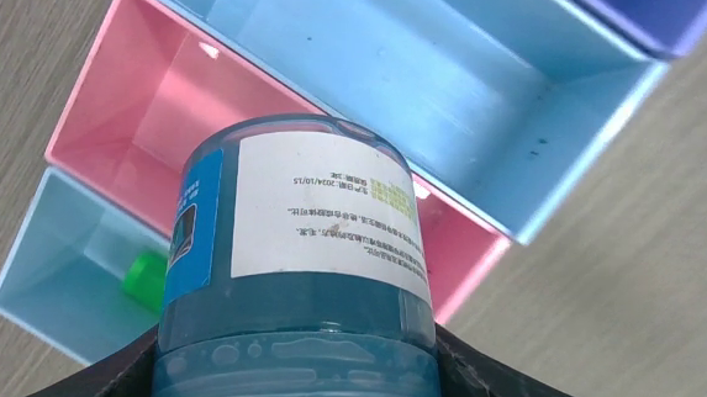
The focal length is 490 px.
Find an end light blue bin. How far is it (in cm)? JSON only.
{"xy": [53, 274], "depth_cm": 24.8}
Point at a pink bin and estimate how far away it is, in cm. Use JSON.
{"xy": [164, 95], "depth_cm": 24.6}
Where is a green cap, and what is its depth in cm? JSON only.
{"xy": [143, 276], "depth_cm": 25.7}
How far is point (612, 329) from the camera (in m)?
0.264
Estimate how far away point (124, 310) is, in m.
0.259
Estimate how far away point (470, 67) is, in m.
0.230
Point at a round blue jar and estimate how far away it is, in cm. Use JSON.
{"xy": [300, 292], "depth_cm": 8.8}
